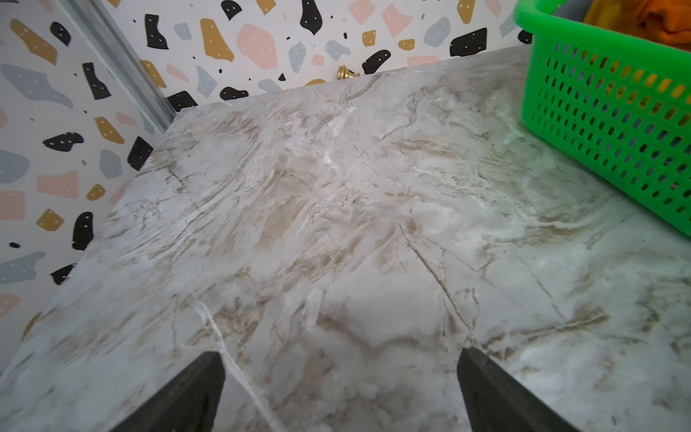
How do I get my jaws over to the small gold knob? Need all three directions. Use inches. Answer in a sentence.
It needs 0.2 inches to the right, 4.4 inches up and 15.3 inches forward.

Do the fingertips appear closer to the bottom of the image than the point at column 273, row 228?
Yes.

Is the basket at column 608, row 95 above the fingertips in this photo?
Yes.

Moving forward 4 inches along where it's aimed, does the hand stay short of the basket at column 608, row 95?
Yes.

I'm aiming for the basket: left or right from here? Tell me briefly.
Right.

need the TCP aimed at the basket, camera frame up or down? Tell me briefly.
Up.

